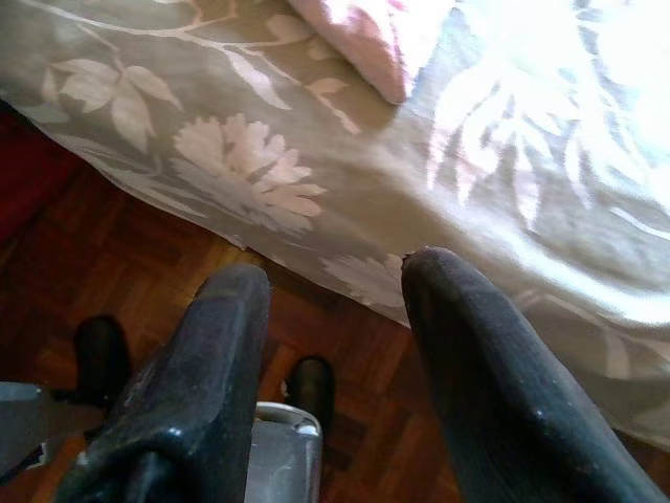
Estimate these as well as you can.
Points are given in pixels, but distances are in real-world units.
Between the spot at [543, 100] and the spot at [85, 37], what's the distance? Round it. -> The distance is about 28 cm.
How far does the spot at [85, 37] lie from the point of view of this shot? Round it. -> Looks like 25 cm.
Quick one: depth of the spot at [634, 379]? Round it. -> About 30 cm.
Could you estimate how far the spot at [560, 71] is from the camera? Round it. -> The depth is 24 cm.
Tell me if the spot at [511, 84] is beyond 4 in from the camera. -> Yes.
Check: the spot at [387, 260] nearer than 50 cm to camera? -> Yes.
